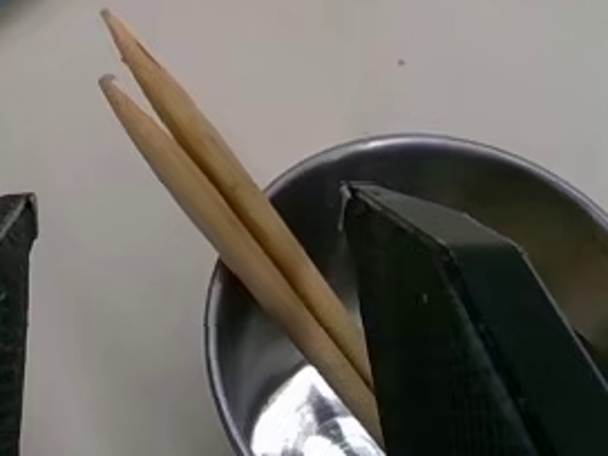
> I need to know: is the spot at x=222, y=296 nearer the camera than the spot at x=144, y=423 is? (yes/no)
Yes
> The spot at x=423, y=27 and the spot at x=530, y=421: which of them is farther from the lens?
spot at x=423, y=27
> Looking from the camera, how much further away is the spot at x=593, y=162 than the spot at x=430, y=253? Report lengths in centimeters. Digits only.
16
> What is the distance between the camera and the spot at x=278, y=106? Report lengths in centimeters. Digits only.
24
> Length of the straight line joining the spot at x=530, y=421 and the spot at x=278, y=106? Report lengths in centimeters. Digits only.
18
